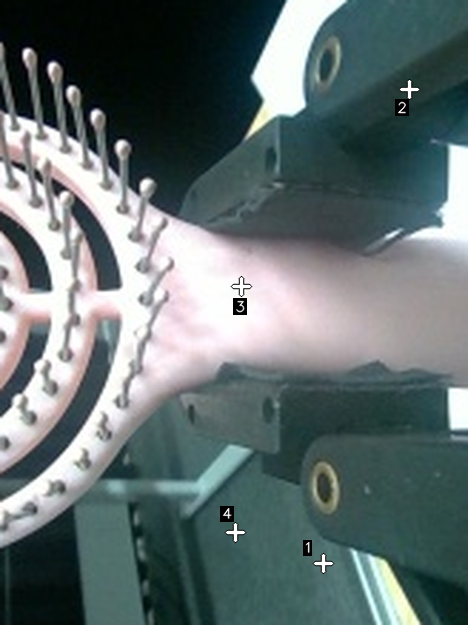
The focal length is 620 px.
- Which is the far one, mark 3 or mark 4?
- Mark 4 is more distant.
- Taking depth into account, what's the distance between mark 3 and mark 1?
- Somewhere around 1356 millimetres.
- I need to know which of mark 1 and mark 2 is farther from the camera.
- The farther one is mark 1.
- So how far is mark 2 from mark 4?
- 1671 millimetres or so.
